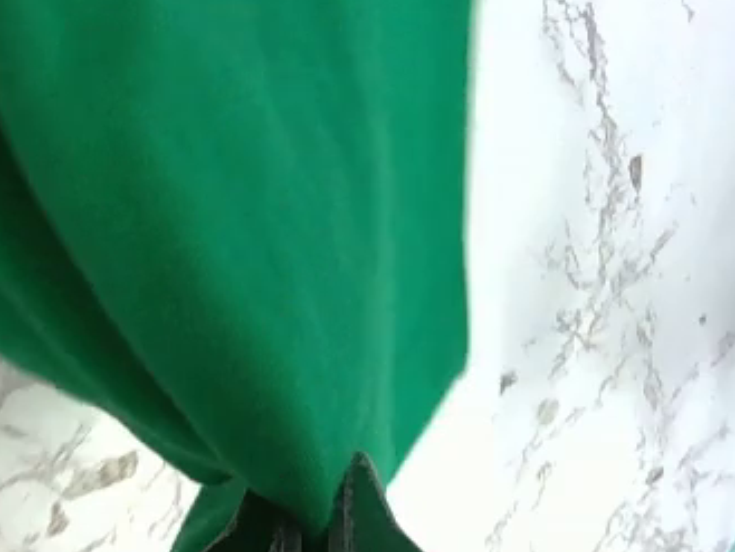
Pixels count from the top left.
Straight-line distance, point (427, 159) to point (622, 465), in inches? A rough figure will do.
Around 9 inches, point to point.

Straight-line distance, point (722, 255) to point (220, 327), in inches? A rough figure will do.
Around 13 inches, point to point.

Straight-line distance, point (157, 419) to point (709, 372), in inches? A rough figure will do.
Around 14 inches, point to point.

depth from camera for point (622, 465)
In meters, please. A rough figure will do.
About 0.42 meters from the camera.

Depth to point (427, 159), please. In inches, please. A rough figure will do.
Approximately 11 inches.

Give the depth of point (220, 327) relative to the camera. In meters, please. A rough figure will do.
Somewhere near 0.13 meters.

